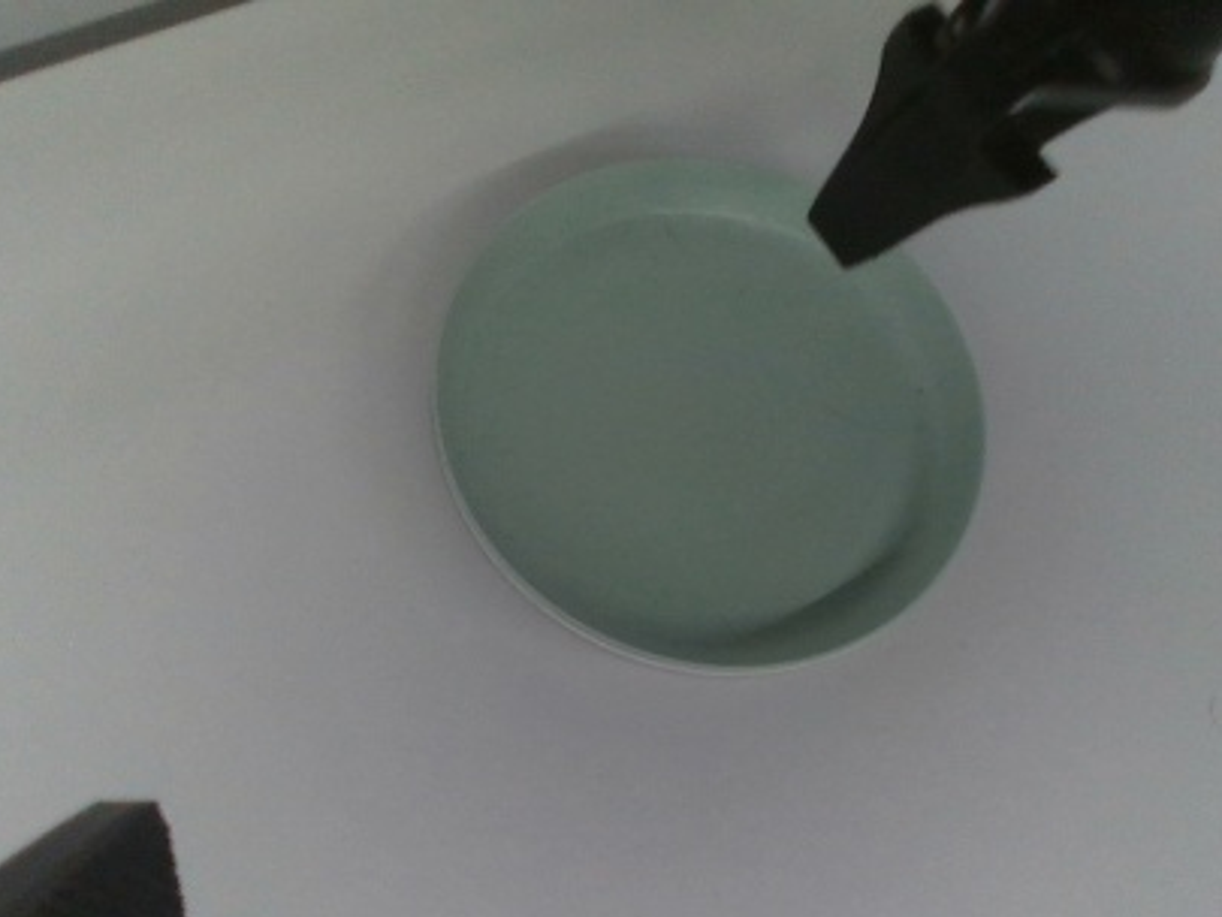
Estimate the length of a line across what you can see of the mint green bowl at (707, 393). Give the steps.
Real size: about 19.0 cm
Edges: (478, 264), (934, 576)
Size in the image = sqrt((934 - 478)^2 + (576 - 264)^2) = 553 px
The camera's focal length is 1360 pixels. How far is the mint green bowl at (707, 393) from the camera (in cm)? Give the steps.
Distance from the camera = focal length * real size / size in the image = 1360 * 19.0 / 553 = 46.7 cm
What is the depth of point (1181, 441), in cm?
51.2
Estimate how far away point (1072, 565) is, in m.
0.49
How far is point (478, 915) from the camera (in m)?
0.41
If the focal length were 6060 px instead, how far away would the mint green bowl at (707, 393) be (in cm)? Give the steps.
Distance from the camera = focal length * real size / size in the image = 6060 * 19.0 / 553 = 208.2 cm
